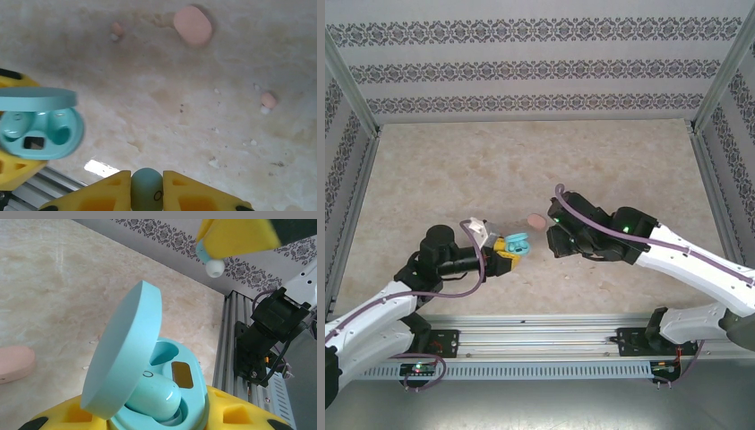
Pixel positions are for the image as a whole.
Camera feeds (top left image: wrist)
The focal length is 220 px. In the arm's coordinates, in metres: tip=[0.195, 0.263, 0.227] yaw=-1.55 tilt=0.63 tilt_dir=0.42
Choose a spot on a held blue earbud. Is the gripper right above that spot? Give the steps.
Held blue earbud: pixel (146, 201)
Spot straight below the gripper: (147, 182)
Gap right in the image: about 0.002 m
Gap up in the image: about -0.004 m
Image right, in the arm's axes = (cos(yaw), sin(yaw)) = (cos(-1.55), sin(-1.55)) = (0.021, -1.000)
Image up, in the arm's axes = (-sin(yaw), cos(yaw)) = (1.000, 0.021)
Move = gap right * image right + gap up * image up = 0.002 * (0.021, -1.000) + (-0.004) * (1.000, 0.021) = (-0.004, -0.002) m
New position = tip + move = (0.195, 0.263) + (-0.004, -0.002) = (0.191, 0.261) m
Distance to move = sqrt((-0.004)^2 + (-0.002)^2) = 0.004 m
Lined up (within 0.02 m)? 0.004 < 0.02, so yes
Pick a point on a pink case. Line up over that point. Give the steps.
Pink case: pixel (193, 24)
Spot straight below the gripper: (147, 182)
Gap right in the image: about 0.010 m
Gap up in the image: about 0.160 m
Image right, in the arm's axes = (cos(yaw), sin(yaw)) = (cos(-1.55), sin(-1.55)) = (0.021, -1.000)
Image up, in the arm's axes = (-sin(yaw), cos(yaw)) = (1.000, 0.021)
Move = gap right * image right + gap up * image up = 0.010 * (0.021, -1.000) + 0.160 * (1.000, 0.021) = (0.160, -0.007) m
New position = tip + move = (0.195, 0.263) + (0.160, -0.007) = (0.355, 0.256) m
Distance to move = sqrt(0.160^2 + (-0.007)^2) = 0.160 m
Lined up already (within 0.02 m)? 0.160 >= 0.02, so no
